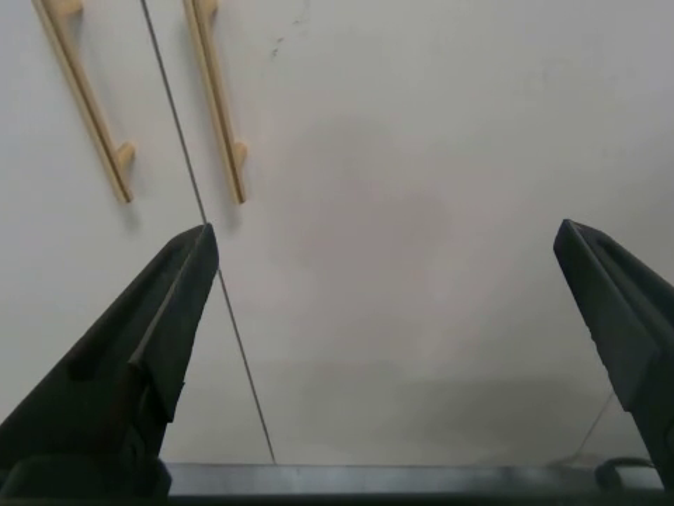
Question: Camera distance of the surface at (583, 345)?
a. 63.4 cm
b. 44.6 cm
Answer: b

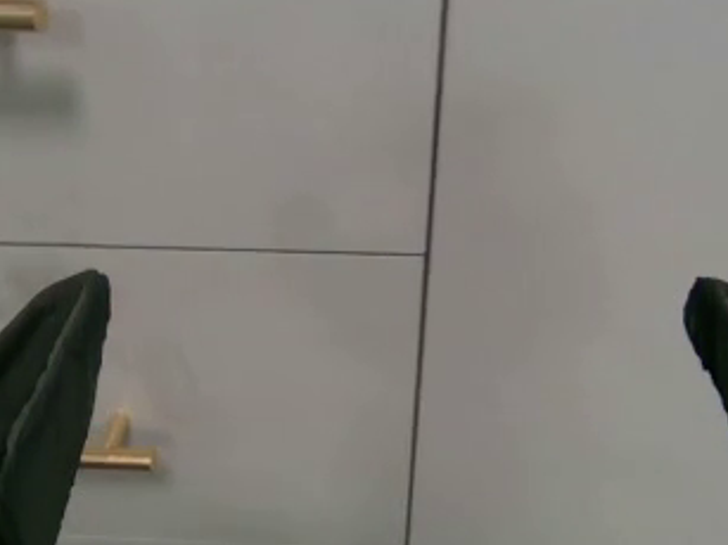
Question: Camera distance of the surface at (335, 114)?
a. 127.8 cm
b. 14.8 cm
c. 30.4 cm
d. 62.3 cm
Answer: c

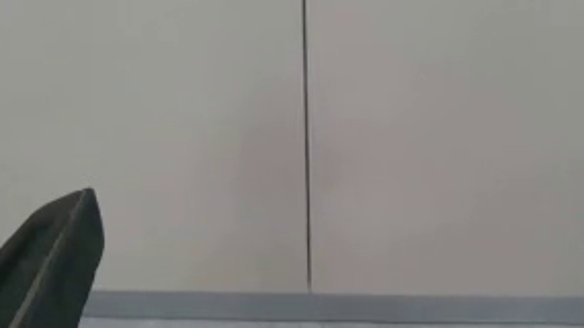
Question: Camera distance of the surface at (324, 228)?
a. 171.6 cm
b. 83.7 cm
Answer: b

